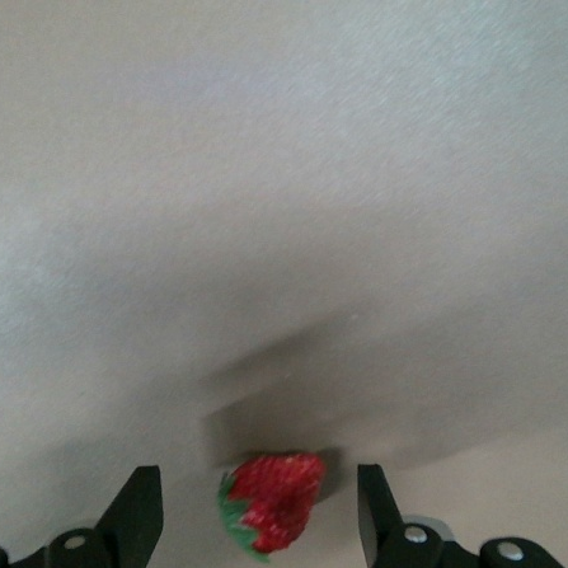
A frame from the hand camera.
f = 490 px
Teleop here, how wide is the strawberry so I can set the jaws in mm? No need to be exact. Leave out the unit.
38
What distance is the strawberry from the camera at in mm? No need to be exact. Leave out the unit.
154
